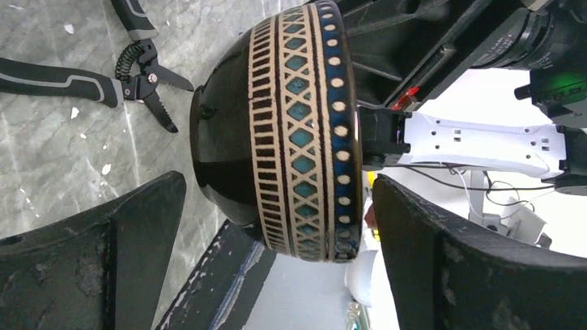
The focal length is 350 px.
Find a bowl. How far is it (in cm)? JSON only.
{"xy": [274, 126], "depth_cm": 11.0}
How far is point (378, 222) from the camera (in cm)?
13.7
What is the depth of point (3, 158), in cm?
18.8
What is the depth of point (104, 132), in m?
0.24
